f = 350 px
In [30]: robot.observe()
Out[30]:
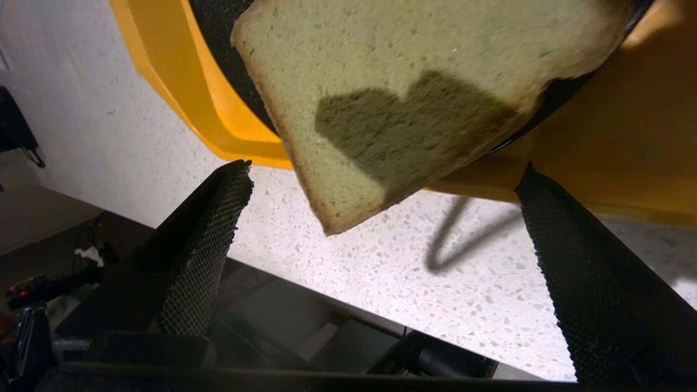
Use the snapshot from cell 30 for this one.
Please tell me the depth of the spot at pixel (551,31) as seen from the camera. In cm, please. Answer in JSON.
{"value_cm": 8.4}

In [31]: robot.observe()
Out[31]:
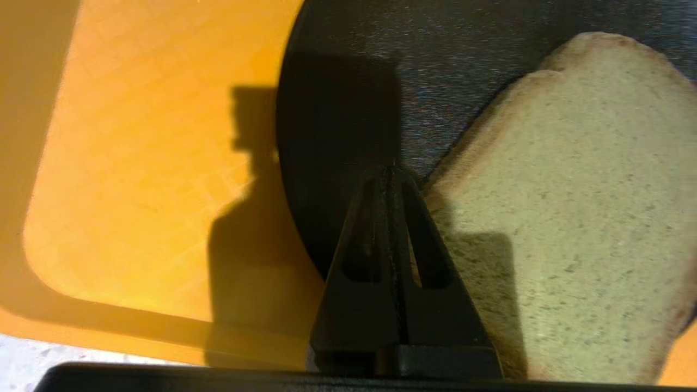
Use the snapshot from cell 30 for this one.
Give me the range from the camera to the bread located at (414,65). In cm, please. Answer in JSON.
{"value_cm": 11.2}

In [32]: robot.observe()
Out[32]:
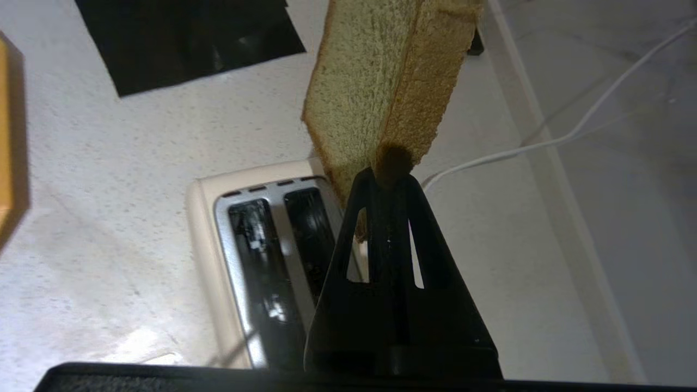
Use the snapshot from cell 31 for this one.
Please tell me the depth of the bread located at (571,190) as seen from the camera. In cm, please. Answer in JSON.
{"value_cm": 13.3}

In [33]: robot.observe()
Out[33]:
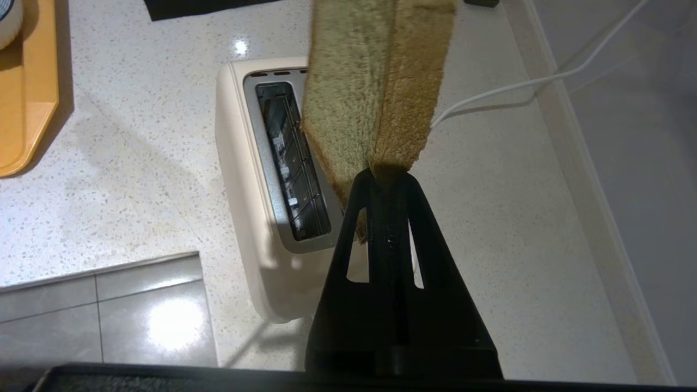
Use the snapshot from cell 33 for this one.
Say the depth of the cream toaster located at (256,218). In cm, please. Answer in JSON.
{"value_cm": 26.0}

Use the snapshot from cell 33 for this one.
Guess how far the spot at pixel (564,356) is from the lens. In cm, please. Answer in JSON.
{"value_cm": 51.6}

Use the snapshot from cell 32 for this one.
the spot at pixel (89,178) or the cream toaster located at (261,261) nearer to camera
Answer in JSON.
{"value": "cream toaster located at (261,261)"}

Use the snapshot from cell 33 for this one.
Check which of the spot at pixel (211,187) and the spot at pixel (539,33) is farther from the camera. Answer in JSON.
{"value": "spot at pixel (539,33)"}

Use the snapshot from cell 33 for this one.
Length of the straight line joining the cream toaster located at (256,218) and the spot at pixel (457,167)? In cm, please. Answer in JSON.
{"value_cm": 36.9}

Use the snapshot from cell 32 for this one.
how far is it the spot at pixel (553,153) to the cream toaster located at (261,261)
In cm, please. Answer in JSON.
{"value_cm": 57.2}

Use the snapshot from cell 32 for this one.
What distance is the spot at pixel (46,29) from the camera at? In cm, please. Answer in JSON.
{"value_cm": 40.2}

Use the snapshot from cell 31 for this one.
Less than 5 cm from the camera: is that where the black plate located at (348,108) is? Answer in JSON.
{"value": false}

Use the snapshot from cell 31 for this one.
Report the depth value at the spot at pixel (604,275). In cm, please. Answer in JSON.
{"value_cm": 13.0}

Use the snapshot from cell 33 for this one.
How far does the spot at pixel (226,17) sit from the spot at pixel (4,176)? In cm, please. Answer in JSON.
{"value_cm": 31.3}

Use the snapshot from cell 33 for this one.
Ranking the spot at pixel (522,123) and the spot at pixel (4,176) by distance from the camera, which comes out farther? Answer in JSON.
{"value": "spot at pixel (522,123)"}

